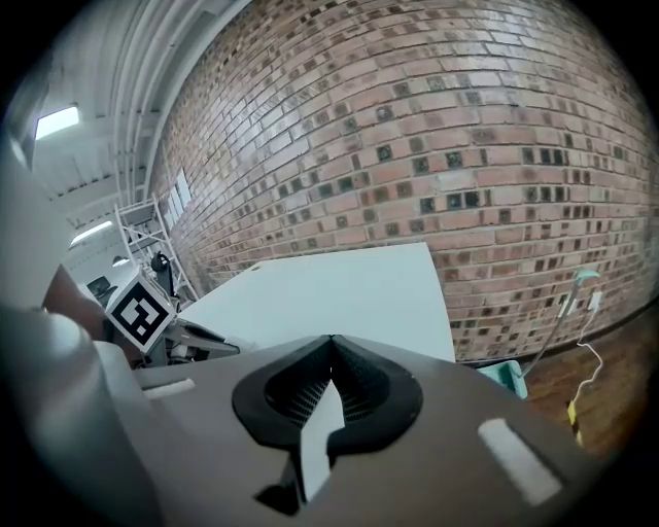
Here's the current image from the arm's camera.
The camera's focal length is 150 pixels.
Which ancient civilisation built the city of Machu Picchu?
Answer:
Machu Picchu was built by the Inca in the 15th century.
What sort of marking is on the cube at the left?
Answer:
It has a blocky black-and-white square pattern, like a printed tracking marker.
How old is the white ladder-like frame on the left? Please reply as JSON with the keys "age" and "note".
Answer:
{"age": null, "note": "The photo can't show how old the frame is."}
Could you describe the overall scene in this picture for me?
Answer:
A wide, fisheye view looks past a black gripper over a grey surface, with a white flat surface behind it and a large brick wall beyond. On the left there is a cube with a black-and-white marker, a white ladder-like frame and bright ceiling lights. On the right, a teal long-handled item and a white cord are near a brown floor.
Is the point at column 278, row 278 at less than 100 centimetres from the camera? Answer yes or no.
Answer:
yes
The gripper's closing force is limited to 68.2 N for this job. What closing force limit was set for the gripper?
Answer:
The gripper's closing force is limited to 68.2 N.
